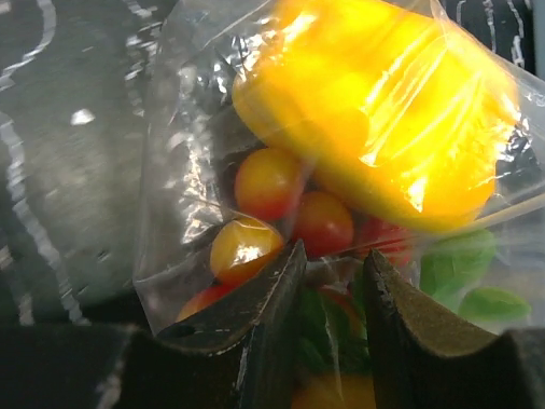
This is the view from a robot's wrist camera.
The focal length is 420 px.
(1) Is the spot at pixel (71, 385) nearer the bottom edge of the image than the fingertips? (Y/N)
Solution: Y
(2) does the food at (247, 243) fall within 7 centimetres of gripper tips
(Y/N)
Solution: Y
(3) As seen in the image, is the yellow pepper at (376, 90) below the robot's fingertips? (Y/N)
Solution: N
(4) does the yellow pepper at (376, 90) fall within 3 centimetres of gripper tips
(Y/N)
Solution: N
